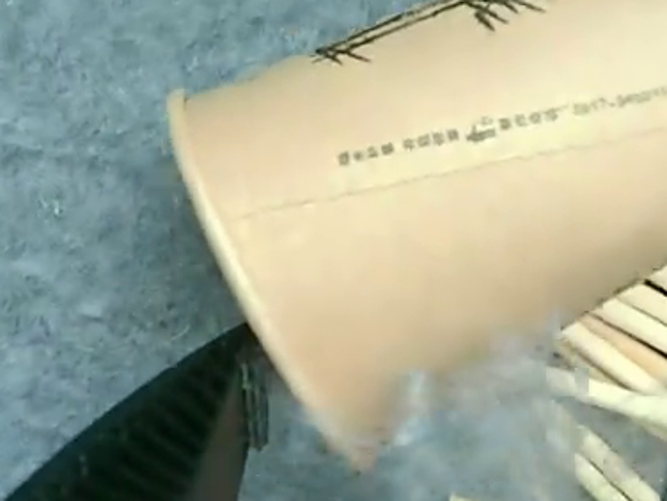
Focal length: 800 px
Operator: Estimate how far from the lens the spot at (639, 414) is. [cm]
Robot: ~18.8 cm
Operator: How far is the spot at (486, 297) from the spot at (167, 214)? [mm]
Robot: ~87 mm
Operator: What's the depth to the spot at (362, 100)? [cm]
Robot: ~11.3 cm
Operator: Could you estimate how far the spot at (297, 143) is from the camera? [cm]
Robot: ~11.2 cm
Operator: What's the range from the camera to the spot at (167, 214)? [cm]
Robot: ~17.8 cm
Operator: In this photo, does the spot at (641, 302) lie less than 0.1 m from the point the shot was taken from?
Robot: no
